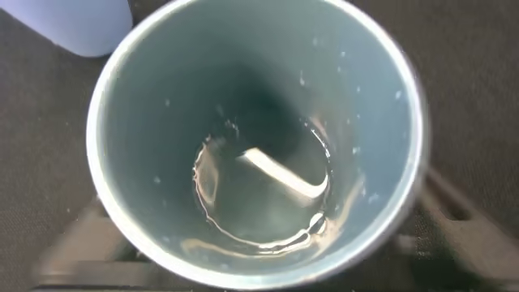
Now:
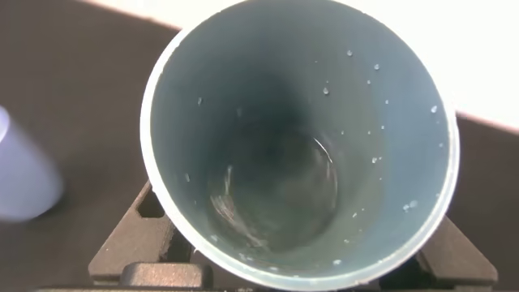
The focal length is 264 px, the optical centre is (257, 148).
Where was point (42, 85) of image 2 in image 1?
out of view
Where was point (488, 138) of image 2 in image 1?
out of view
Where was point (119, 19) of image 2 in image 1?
out of view
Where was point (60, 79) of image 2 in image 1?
out of view
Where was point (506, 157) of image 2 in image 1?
out of view
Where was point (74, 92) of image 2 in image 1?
out of view
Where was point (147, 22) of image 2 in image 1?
out of view
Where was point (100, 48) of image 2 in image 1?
out of view
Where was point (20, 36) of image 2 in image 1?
out of view
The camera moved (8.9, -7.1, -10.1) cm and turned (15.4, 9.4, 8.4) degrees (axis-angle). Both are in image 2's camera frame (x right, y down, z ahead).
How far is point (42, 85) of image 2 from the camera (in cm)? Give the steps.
Same point in image 1: out of view, so can't triangulate
Depth by eye: about 38.6 cm
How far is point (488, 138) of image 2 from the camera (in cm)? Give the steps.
Same point in image 1: out of view, so can't triangulate
Depth by eye: about 35.9 cm
